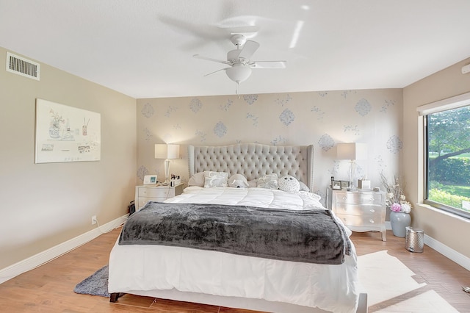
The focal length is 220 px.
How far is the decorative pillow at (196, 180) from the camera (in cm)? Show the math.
Opposite edges: (188, 180), (204, 180)
True size ≈ 30.0 cm
Size in the image = 204 − 188 = 16 px
Depth = focal length × true size / size in the image = 220 × 30.0 / 16 = 412.5 cm
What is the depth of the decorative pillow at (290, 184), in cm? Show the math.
Opposite edges: (277, 184), (300, 184)
True size ≈ 37.6 cm
Size in the image = 300 − 277 = 23 px
Depth = focal length × true size / size in the image = 220 × 37.6 / 23 = 359.7 cm
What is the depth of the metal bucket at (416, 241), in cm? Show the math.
Opposite edges: (414, 228), (414, 252)
True size ≈ 34.0 cm
Size in the image = 252 − 228 = 24 px
Depth = focal length × true size / size in the image = 220 × 34.0 / 24 = 311.7 cm
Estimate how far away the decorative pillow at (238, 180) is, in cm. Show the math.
Opposite edges: (228, 181), (247, 181)
True size ≈ 35.4 cm
Size in the image = 247 − 228 = 19 px
Depth = focal length × true size / size in the image = 220 × 35.4 / 19 = 409.9 cm
